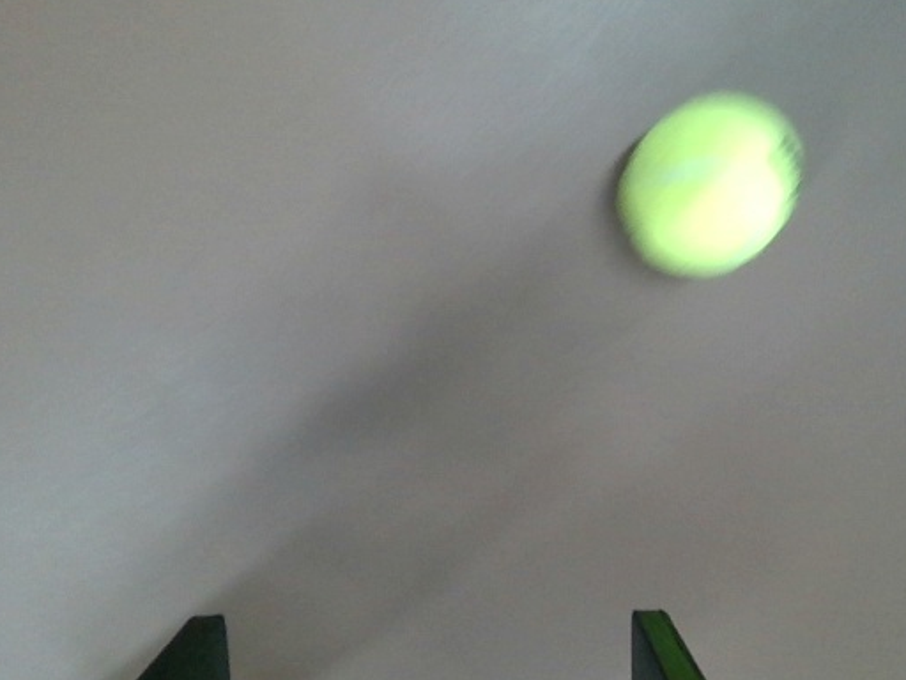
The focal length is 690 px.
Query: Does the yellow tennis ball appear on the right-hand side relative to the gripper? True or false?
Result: true
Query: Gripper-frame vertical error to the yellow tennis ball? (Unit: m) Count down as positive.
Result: -0.121
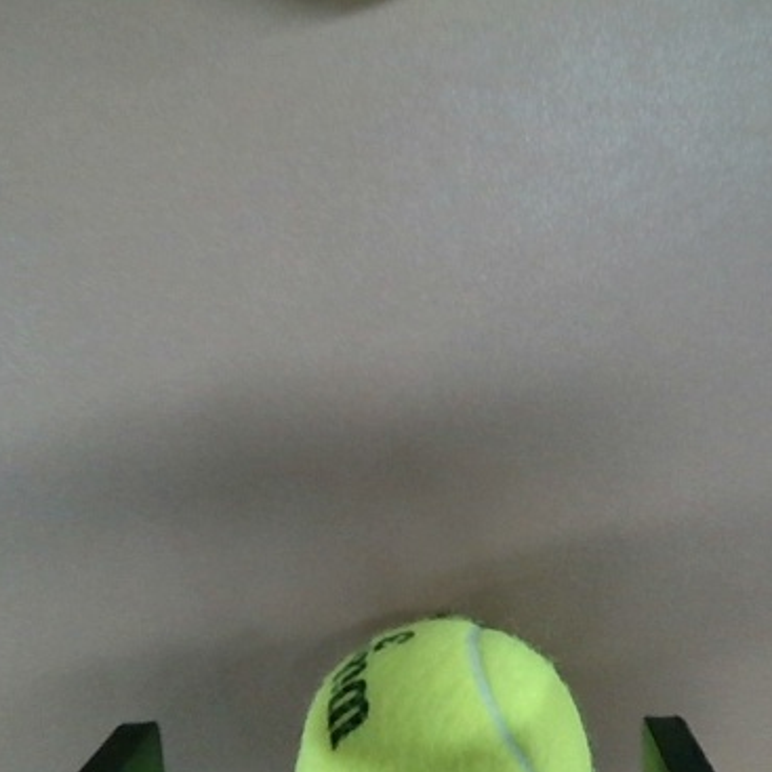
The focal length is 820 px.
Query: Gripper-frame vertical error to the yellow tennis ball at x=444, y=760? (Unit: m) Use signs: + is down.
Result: +0.004
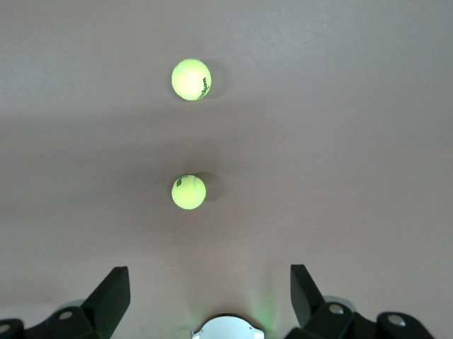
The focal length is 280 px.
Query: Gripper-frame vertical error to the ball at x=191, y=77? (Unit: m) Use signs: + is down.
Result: -0.178
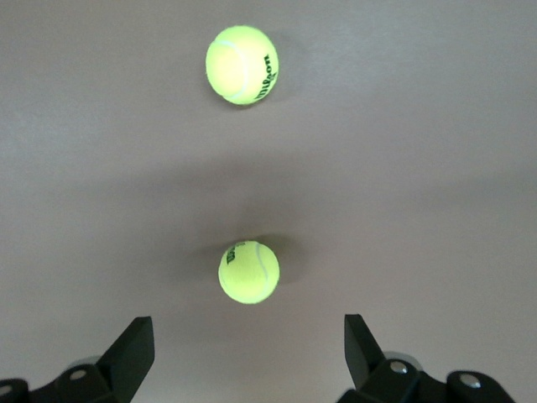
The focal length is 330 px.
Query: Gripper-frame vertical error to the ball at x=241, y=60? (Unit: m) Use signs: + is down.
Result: -0.167
